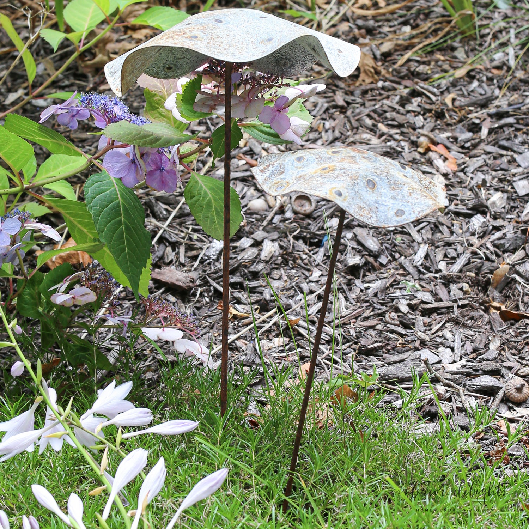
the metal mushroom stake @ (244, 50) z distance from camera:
62.6 centimeters
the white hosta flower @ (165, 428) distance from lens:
65.3 centimeters
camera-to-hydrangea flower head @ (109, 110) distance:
77.6 centimeters
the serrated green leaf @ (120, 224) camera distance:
75.5 centimeters
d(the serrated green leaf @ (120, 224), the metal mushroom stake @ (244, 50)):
21.6 centimeters
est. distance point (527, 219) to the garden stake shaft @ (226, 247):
59.7 centimeters
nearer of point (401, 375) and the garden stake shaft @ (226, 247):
The garden stake shaft @ (226, 247)
